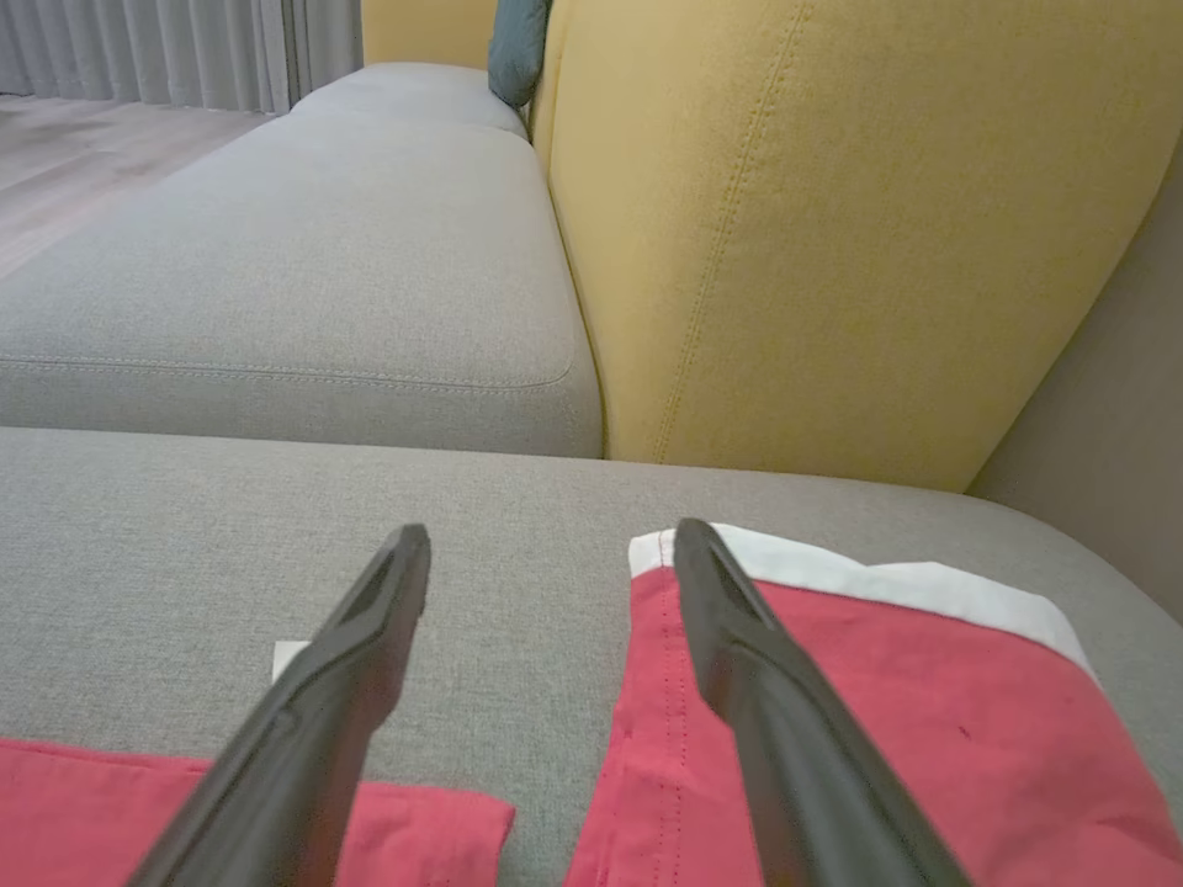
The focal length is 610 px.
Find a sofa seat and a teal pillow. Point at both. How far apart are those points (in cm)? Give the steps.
Sofa seat: at (321, 293), depth ≈ 52.6 cm
Teal pillow: at (523, 63), depth ≈ 141.2 cm
Offset in the image plane ≈ 85.1 cm
Depth offset = 141.2 - 52.6 = 88.6 cm
Distance = √(offset in the image plane² + depth offset²) = √(85.1² + 88.6²) = 122.8 cm
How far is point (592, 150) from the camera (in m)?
0.724
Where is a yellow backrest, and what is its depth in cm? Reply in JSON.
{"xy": [857, 170], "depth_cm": 34.6}
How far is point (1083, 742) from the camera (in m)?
0.162
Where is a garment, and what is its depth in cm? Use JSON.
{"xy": [966, 685], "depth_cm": 17.0}
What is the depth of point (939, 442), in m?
0.470
